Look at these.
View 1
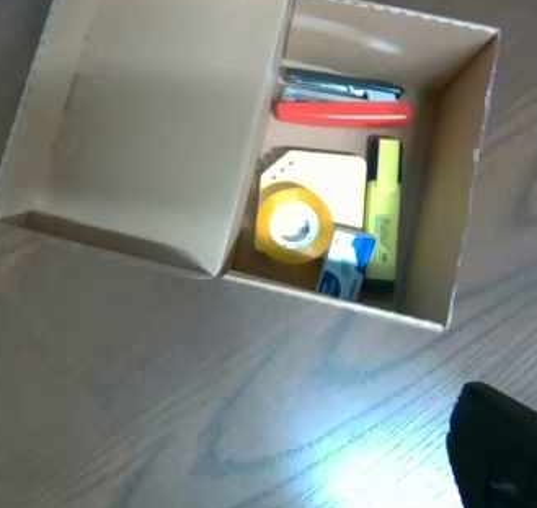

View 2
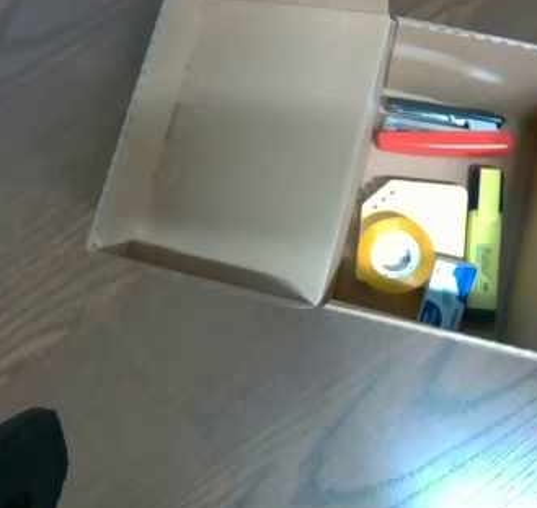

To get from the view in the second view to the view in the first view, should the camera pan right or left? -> right
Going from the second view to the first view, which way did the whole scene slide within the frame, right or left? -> left
